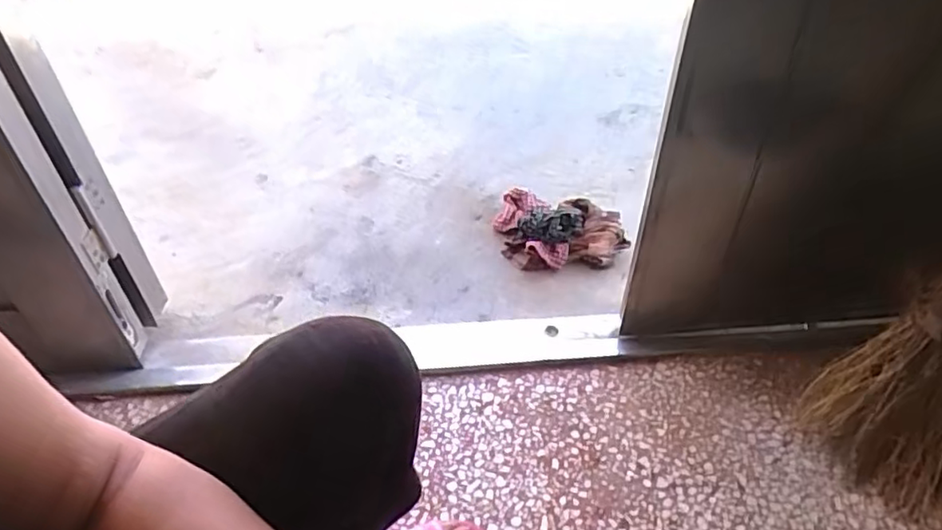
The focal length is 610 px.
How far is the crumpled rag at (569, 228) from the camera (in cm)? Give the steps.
Endpoints: (492, 224), (630, 246)
Actual size ≈ 28.8 cm
Size in pixels = √((630 − 492)² + (246 − 224)²) = 140 px
Distance from the camera = focal length × actual size / size in pixels = 610 × 28.8 / 140 = 125.5 cm
